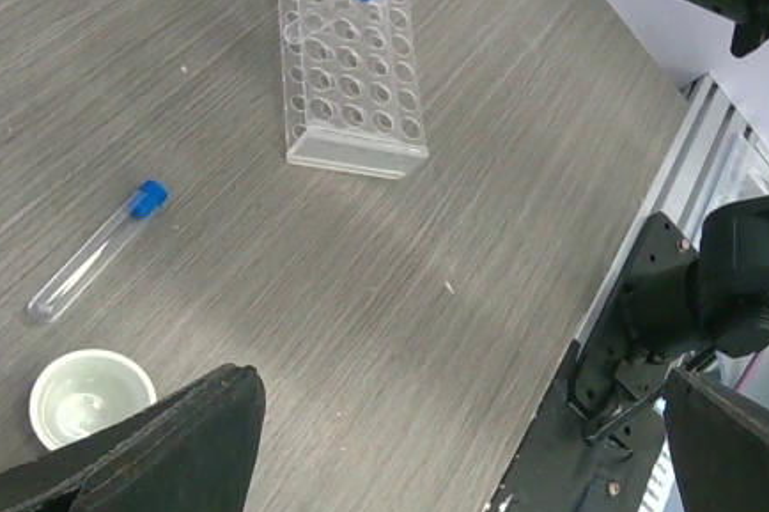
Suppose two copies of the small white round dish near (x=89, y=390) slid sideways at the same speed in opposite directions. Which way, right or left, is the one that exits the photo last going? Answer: right
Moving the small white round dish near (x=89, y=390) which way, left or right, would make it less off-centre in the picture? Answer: right
